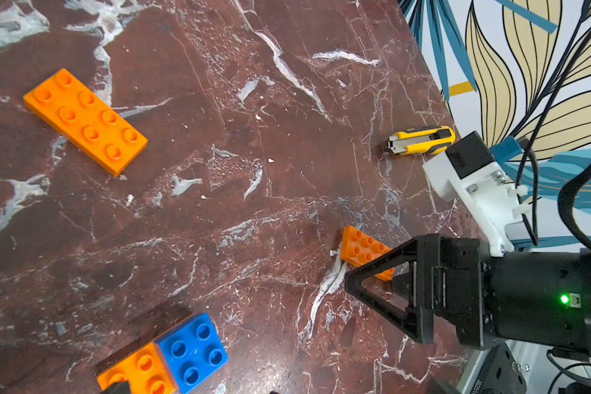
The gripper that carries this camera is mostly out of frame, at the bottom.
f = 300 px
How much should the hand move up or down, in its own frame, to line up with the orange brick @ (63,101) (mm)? Go 65 mm up.
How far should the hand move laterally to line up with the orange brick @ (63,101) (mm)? About 134 mm to the left, I think.
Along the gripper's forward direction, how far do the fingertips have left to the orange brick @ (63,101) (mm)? Something like 139 mm.
